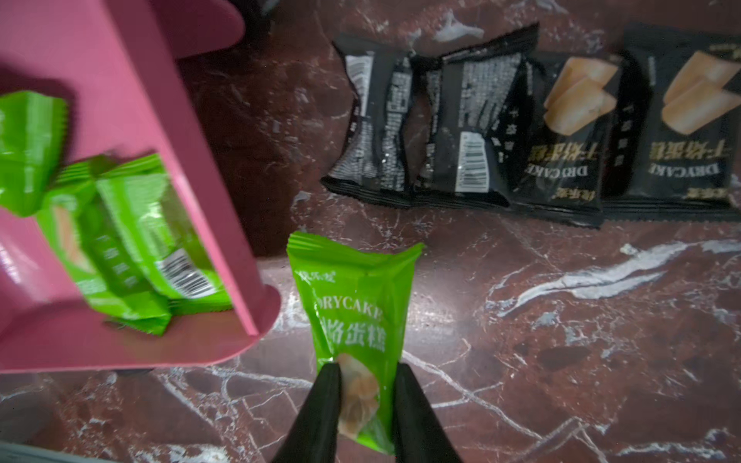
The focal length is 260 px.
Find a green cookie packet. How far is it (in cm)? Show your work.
Position in the image: (155, 228)
Edges: (123, 164), (197, 312)
Size in the image = √((197 - 123)² + (312 - 164)²) = 165 px
Actual size ≈ 7.4 cm
Depth = focal length × actual size / size in the image = 260 × 7.4 / 165 = 11.7 cm
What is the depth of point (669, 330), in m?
0.149
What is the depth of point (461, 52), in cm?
12.3
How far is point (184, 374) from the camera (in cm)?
20.0
